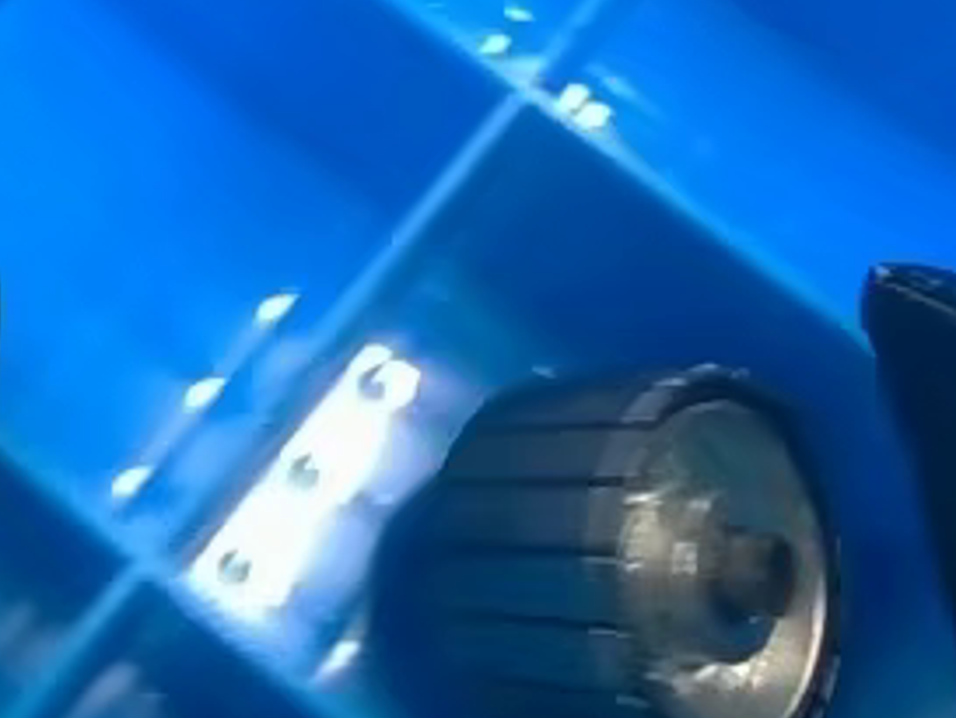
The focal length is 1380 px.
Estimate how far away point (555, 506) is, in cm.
10.9
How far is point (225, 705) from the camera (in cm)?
11.1
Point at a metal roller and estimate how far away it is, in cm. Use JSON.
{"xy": [632, 569], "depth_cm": 10.4}
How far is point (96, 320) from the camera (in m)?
0.136
